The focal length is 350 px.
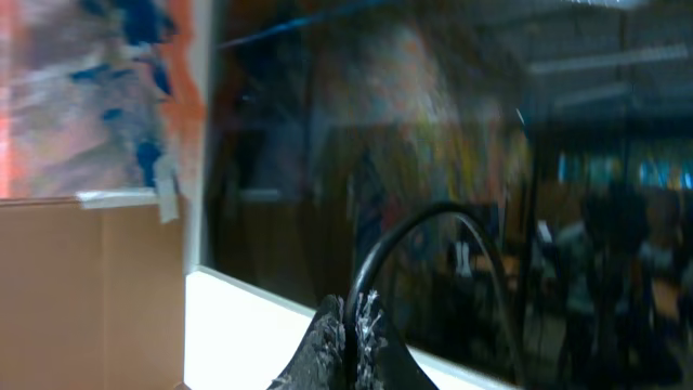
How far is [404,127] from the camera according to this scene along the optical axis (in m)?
0.688

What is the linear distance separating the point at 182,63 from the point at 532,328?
1072mm

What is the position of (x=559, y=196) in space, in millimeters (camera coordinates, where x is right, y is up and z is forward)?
(334, -5, 541)

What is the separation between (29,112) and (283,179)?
1.991ft

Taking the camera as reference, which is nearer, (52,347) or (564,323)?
(564,323)

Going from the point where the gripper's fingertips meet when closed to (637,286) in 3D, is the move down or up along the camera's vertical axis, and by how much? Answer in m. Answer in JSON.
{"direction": "down", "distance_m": 0.095}

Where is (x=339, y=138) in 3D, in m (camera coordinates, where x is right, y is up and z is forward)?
(-0.009, 0.123, 0.780)

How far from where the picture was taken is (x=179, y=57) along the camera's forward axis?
100.4 cm

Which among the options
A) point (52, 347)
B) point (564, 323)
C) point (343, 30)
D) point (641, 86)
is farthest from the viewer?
point (52, 347)

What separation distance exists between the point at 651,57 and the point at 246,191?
0.864 metres

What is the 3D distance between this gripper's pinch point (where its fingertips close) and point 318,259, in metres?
0.737

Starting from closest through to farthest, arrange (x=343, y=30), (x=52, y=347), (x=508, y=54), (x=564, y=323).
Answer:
(x=564, y=323) < (x=508, y=54) < (x=343, y=30) < (x=52, y=347)

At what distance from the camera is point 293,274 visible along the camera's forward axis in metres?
0.867

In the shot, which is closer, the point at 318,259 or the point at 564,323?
the point at 564,323

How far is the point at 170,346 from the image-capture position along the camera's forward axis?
1052 mm

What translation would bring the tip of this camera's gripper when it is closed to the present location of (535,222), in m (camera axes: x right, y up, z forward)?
(0.307, -0.012, 0.465)

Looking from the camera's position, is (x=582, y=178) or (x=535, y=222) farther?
(x=535, y=222)

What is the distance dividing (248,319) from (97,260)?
407 millimetres

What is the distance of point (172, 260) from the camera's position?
1.027 m

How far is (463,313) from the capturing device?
2.025 feet

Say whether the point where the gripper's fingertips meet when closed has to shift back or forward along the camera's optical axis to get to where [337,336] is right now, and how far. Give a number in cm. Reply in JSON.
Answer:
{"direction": "back", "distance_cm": 2.8}

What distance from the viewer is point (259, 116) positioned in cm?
92.9

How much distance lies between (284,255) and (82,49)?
0.714 meters

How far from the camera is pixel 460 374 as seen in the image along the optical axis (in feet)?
1.913

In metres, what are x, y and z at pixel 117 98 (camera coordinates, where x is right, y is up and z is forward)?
(-0.598, 0.253, 0.923)

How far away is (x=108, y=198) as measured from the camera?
895 mm

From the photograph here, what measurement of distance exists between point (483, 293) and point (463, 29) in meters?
0.461
